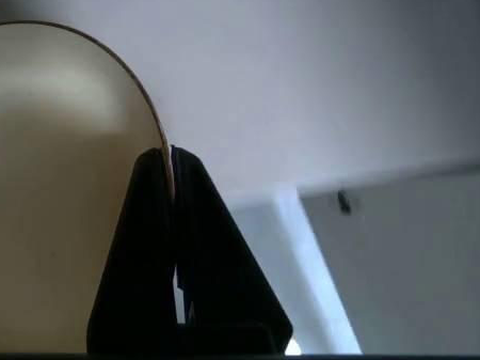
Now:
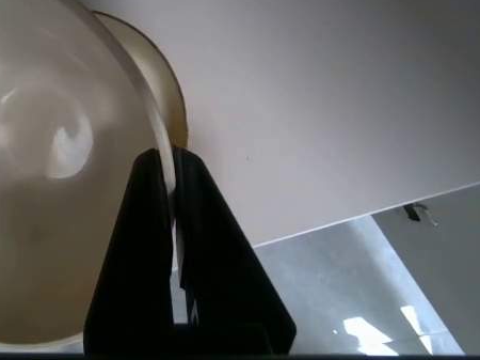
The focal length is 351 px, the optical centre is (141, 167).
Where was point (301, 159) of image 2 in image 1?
[304, 116]
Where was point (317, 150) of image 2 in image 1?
[319, 110]
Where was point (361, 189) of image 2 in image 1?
[350, 150]
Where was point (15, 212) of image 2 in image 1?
[26, 118]
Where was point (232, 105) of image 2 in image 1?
[250, 56]
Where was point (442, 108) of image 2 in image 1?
[422, 90]
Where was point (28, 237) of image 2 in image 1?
[38, 146]
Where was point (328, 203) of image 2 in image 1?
[321, 158]
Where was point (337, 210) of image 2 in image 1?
[328, 166]
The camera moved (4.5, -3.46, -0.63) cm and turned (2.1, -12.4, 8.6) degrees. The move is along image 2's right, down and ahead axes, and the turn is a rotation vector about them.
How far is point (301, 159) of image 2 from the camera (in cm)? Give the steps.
Match in image 1: (304, 116)
Lens distortion: small
With the camera's turn undone = (304, 116) rotated by (-2.1, 12.4, -8.6) degrees = (396, 90)
Disparity in x = 396 − 301 = 95 px
Pixels from centre = 396 − 141 = 255 px
Depth = (focal length × move right − pixels from centre × move ahead) / disparity = (351 × 4.5 − 255 × (-0.63)) / 95 = (1579.5 − (-160.65)) / 95 = 1740.15 / 95 = 18.3 cm
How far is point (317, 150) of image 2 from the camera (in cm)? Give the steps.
Match in image 1: (319, 110)
Lens distortion: small
With the camera's turn undone = (319, 110) rotated by (-2.1, 12.4, -8.6) degrees = (414, 80)
Disparity in x = 414 − 317 = 97 px
Pixels from centre = 414 − 141 = 273 px
Depth = (focal length × move right − pixels from centre × move ahead) / disparity = (351 × 4.5 − 273 × (-0.63)) / 97 = (1579.5 − (-171.99)) / 97 = 1751.49 / 97 = 18.1 cm
